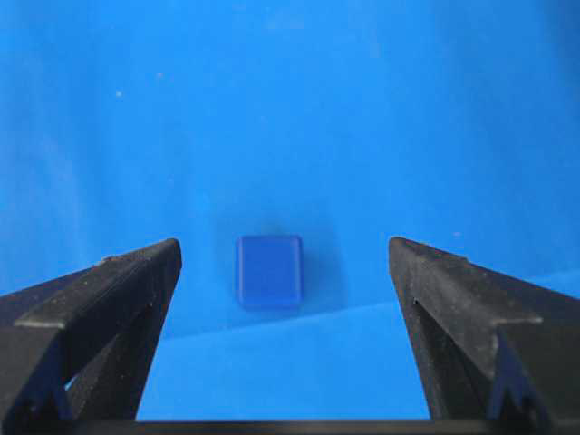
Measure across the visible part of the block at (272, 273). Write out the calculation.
True size ~ 4.1 cm
Edges: (236, 273), (303, 273)
Size in the image = 303 - 236 = 67 px
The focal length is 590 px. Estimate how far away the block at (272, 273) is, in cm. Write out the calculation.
Distance = focal length * true size / size in the image = 590 * 4.1 / 67 = 36.1 cm
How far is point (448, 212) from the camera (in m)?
0.423
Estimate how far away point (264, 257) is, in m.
0.366
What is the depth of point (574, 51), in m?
0.459
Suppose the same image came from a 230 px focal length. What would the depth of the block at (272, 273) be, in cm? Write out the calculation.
Distance = focal length * true size / size in the image = 230 * 4.1 / 67 = 14.1 cm
